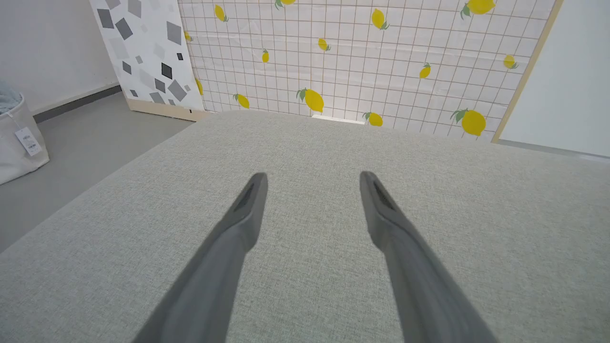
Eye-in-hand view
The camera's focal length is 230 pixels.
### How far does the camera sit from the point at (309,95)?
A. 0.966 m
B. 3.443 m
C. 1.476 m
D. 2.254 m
A.

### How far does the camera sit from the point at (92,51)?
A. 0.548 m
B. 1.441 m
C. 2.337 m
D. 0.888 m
B.

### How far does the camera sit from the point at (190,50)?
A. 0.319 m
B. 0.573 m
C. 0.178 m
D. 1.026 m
D.

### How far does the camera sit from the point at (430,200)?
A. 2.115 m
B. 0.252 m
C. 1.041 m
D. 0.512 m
B.

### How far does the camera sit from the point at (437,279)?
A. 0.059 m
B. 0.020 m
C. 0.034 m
A.

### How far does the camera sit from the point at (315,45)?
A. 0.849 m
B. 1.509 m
A.

